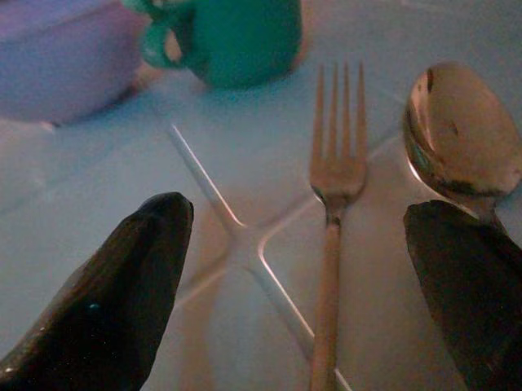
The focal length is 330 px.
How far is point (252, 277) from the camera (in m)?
0.108
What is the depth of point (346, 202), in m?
0.122
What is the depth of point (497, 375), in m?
0.063
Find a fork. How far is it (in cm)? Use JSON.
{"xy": [333, 212], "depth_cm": 12.0}
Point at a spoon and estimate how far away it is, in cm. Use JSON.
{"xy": [461, 135], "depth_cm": 12.0}
